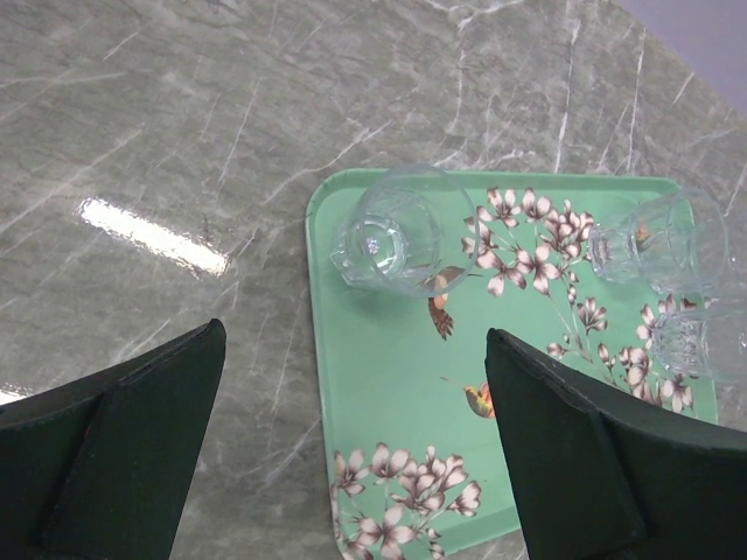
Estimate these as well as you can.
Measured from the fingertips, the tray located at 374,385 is 218mm away.
